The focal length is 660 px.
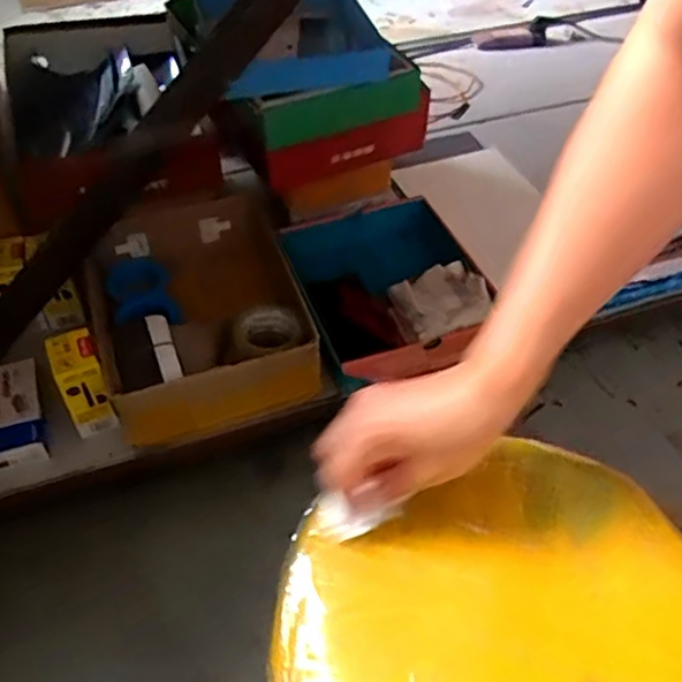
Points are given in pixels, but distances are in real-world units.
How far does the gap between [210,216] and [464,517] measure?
2.525 feet

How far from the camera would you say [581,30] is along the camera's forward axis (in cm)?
162.1

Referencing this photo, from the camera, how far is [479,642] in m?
0.398

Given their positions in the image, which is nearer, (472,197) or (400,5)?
(472,197)

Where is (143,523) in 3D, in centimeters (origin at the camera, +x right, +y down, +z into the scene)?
(-25.6, 23.7, 86.1)

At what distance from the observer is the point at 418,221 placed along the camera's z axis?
43.76 inches

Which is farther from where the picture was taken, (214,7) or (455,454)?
(214,7)

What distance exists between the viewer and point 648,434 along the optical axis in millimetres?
1048

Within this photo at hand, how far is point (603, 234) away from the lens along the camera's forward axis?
1.240 feet

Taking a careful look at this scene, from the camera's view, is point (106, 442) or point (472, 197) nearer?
point (106, 442)

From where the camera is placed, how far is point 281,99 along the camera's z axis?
886mm

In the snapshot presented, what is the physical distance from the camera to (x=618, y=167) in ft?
1.205

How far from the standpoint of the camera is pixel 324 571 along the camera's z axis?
0.420m

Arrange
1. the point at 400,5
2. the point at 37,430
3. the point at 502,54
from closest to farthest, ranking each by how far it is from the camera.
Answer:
1. the point at 37,430
2. the point at 502,54
3. the point at 400,5

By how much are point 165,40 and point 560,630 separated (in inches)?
48.44

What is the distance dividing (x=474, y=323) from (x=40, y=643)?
0.674m

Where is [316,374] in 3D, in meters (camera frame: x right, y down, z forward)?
(-0.033, 0.045, 0.888)

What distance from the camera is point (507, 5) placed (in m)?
1.961

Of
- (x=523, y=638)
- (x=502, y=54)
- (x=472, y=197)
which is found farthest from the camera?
(x=502, y=54)

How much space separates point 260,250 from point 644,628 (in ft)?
2.642

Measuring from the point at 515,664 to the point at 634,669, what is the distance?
68 millimetres

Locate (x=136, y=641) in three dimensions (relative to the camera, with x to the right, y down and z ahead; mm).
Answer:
(-245, 359, 796)

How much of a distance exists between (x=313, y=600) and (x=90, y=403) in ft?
1.813
